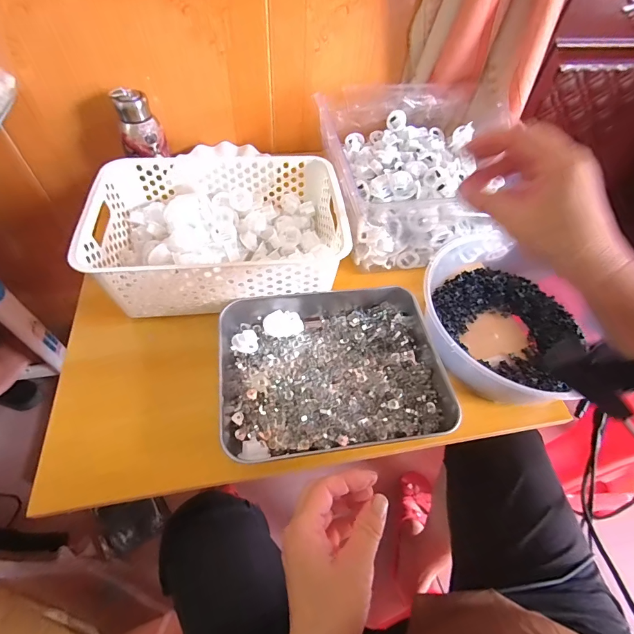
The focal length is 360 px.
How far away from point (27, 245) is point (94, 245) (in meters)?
0.470

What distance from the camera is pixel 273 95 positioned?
2.126 feet

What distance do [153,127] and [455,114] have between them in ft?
1.777

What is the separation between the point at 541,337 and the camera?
1.617 feet

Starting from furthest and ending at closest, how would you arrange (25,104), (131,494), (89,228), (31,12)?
(25,104), (31,12), (89,228), (131,494)

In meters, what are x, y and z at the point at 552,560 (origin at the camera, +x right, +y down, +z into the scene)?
(0.272, 0.282, 0.418)

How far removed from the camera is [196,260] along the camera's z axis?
1.519 ft

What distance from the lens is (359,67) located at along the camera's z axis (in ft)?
2.062

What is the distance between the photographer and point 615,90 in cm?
100.3

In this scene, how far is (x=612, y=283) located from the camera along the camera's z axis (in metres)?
0.234

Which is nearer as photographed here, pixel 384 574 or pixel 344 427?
pixel 344 427

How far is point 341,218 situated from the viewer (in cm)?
44.2

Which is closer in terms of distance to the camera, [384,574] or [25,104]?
[25,104]

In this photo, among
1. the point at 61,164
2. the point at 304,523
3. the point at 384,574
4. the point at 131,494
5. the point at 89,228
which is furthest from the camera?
the point at 384,574

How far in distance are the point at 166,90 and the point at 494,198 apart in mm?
612

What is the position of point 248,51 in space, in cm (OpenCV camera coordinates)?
(-11.1, -43.0, 58.5)

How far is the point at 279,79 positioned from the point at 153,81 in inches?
8.38

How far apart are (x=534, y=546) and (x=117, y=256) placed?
0.642 metres

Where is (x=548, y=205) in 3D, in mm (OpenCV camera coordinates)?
(156, -75, 243)

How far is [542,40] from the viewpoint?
1.753ft

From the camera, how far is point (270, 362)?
45.5 cm

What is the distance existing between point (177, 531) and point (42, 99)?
67.4 centimetres

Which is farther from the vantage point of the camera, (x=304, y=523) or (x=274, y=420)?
(x=274, y=420)
